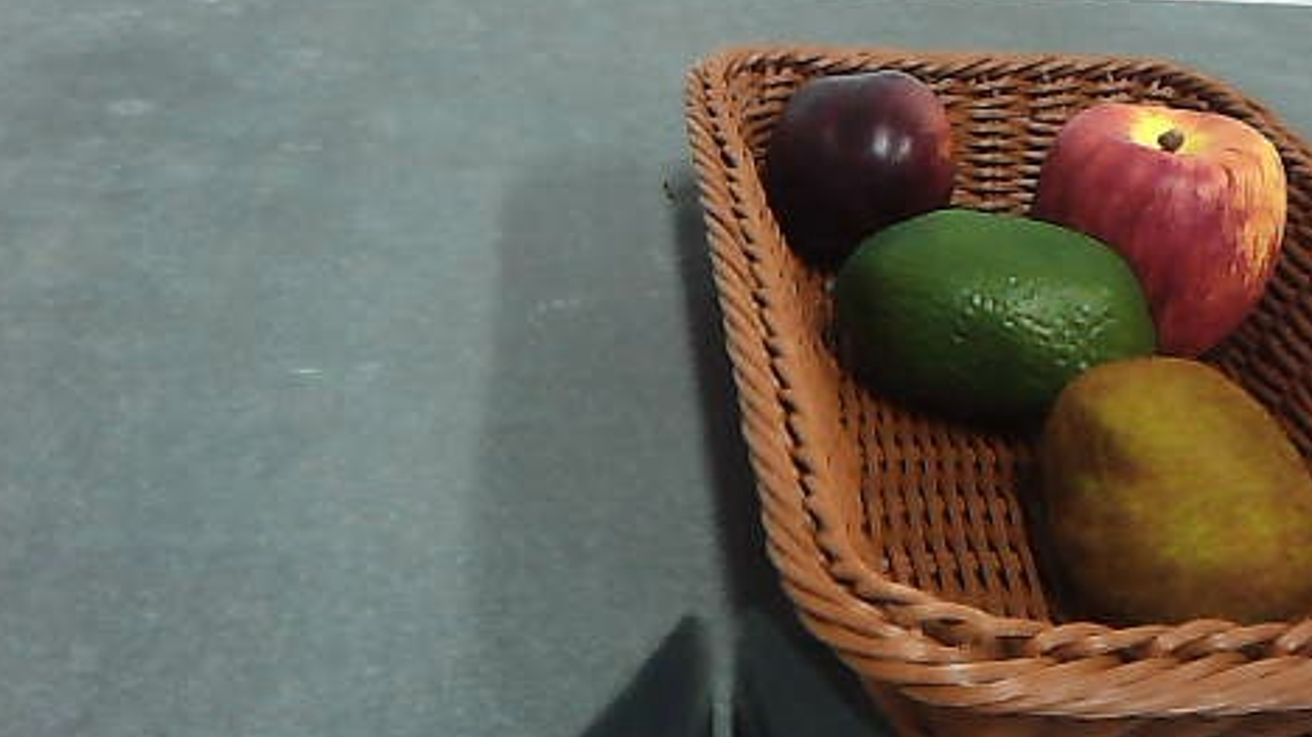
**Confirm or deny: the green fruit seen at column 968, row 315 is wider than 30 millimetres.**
Yes.

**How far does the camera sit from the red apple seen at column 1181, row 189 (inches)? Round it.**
14 inches.

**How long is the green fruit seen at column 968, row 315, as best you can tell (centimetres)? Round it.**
9 centimetres.

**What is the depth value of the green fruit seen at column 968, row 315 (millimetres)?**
326 millimetres.

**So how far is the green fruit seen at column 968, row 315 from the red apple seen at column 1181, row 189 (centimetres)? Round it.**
7 centimetres.

